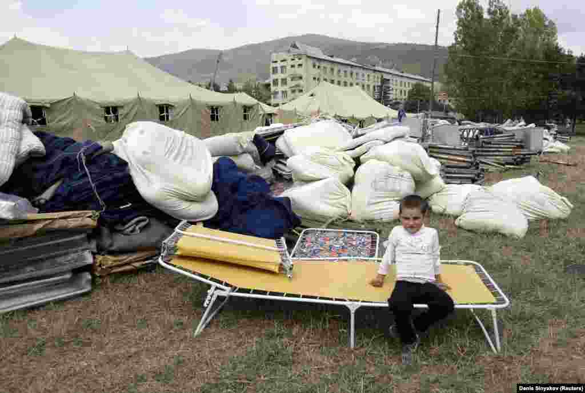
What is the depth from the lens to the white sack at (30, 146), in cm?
337.9
